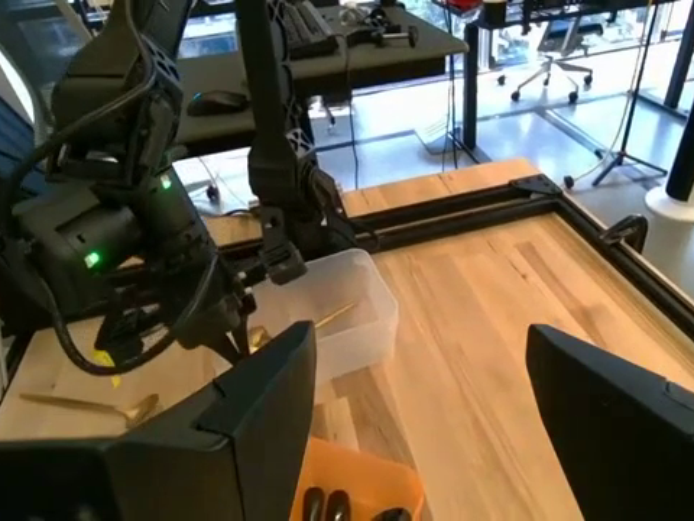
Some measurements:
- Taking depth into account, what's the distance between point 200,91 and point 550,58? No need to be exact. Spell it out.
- Three thousand thirty-one millimetres
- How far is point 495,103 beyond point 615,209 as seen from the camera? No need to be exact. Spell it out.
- One thousand one hundred fifty-nine millimetres
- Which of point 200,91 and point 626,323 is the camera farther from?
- Point 200,91
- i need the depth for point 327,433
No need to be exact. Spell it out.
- Four hundred forty-four millimetres
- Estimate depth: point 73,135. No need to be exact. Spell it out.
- Three hundred thirty-two millimetres
